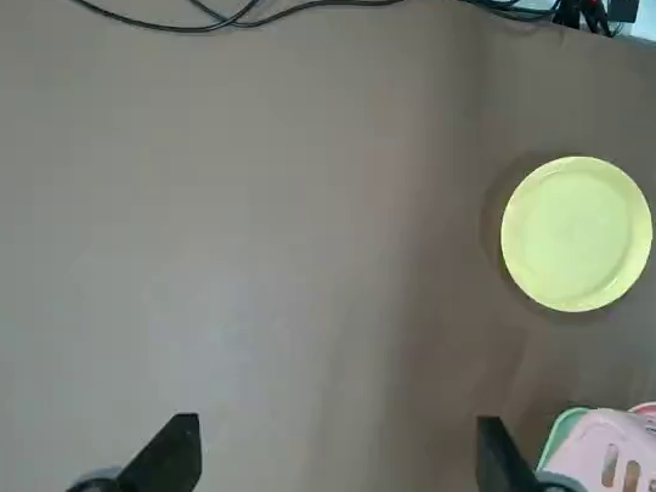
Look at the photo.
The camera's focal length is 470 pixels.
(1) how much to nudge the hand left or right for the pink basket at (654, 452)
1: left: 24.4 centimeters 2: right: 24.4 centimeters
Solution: 2: right: 24.4 centimeters
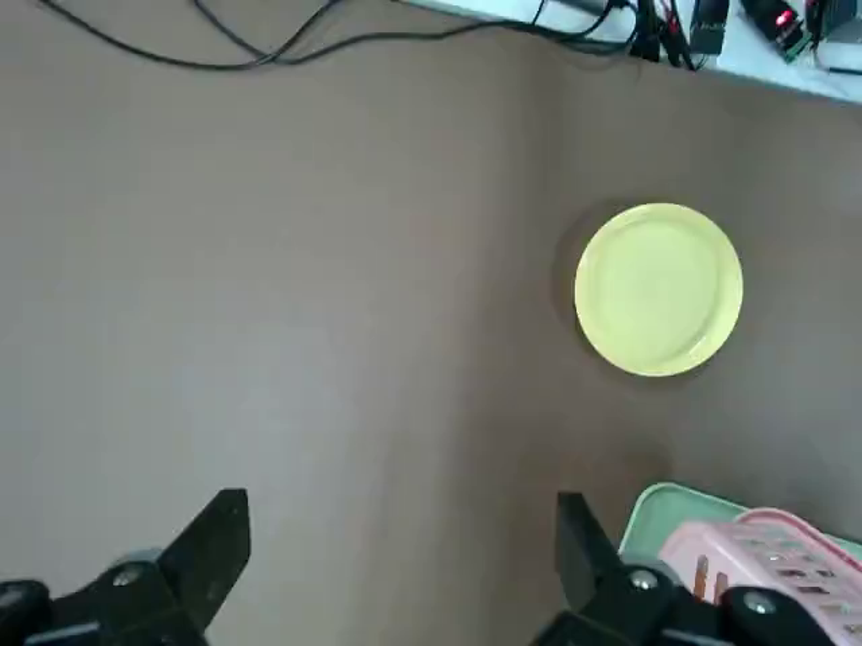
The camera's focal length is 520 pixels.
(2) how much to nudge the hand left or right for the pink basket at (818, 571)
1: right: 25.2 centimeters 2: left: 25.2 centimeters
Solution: 1: right: 25.2 centimeters
